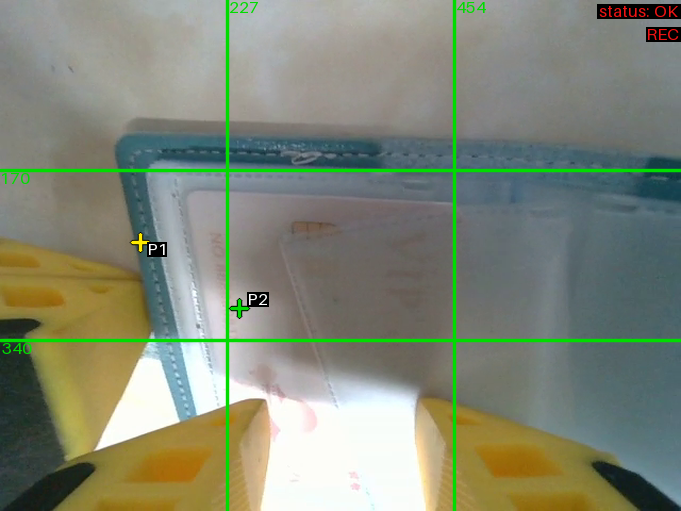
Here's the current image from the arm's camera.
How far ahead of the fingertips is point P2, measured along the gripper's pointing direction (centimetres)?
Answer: 1.0 cm
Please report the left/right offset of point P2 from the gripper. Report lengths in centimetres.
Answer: left 2.3 cm
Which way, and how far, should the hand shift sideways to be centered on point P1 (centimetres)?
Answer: left 4.7 cm
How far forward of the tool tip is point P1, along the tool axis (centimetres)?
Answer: 2.0 cm
